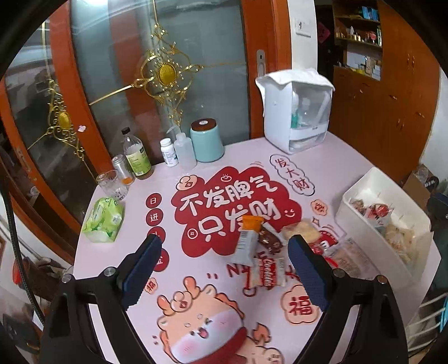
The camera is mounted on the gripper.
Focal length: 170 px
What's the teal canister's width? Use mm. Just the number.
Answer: 96
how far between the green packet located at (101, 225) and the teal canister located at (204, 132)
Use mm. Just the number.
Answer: 428
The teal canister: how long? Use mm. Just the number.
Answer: 155
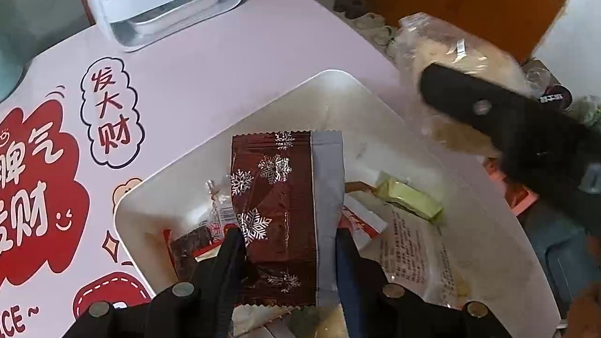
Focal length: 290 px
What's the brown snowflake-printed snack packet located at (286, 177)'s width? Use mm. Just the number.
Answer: 41
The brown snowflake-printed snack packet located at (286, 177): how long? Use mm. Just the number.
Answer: 76
